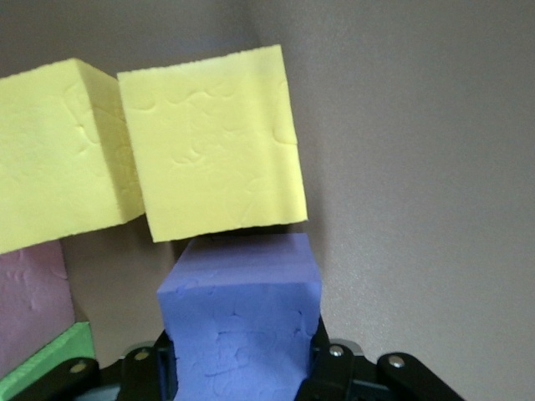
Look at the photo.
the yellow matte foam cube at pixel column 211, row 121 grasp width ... 6.0 centimetres.
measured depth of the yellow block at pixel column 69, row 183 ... 12.1 centimetres.
